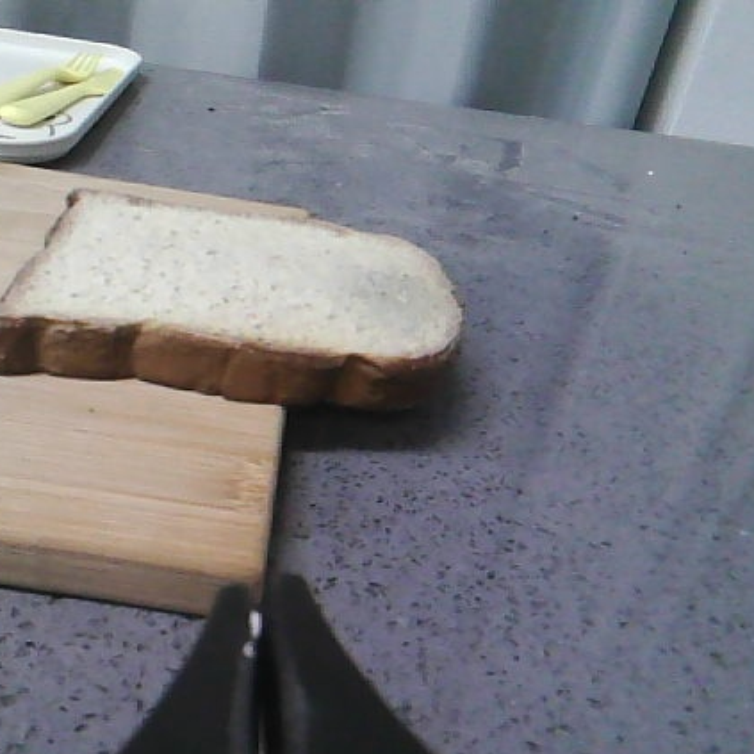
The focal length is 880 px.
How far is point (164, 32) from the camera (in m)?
0.720
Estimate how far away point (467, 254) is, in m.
0.420
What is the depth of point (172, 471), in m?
0.218
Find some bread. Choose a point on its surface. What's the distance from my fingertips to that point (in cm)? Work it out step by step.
Where the fingertips would meet: at (275, 648), depth ~ 11.7 cm
Bread: at (230, 300), depth ~ 26.7 cm
Ahead = object depth - fingertip depth = 26.7 - 11.7 = 15.0 cm
Right of the fingertips ~ -1.0 cm
Down from the fingertips ~ -6.4 cm
Straight-line distance = sqrt(ahead**2 + right**2 + down**2) = sqrt(15.0**2 + (-1.0)**2 + (-6.4)**2) = 16.3 cm
